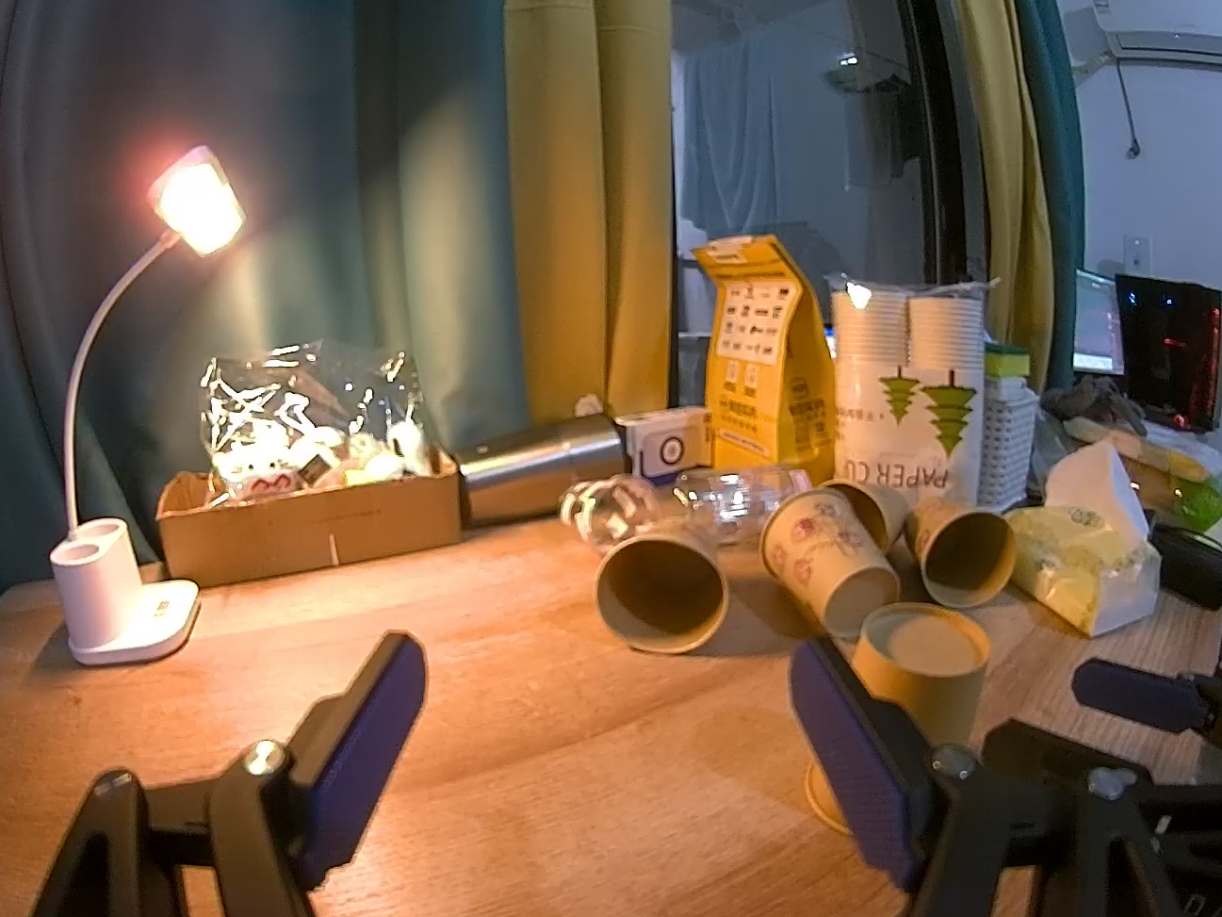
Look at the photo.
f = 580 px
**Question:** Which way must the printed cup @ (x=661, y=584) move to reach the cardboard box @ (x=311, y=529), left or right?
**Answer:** left

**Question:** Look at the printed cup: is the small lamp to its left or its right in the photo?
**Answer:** left

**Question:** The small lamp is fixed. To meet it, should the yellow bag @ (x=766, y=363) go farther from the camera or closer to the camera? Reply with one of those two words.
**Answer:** closer

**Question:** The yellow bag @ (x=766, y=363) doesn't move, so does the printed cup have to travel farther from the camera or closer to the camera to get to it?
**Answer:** farther

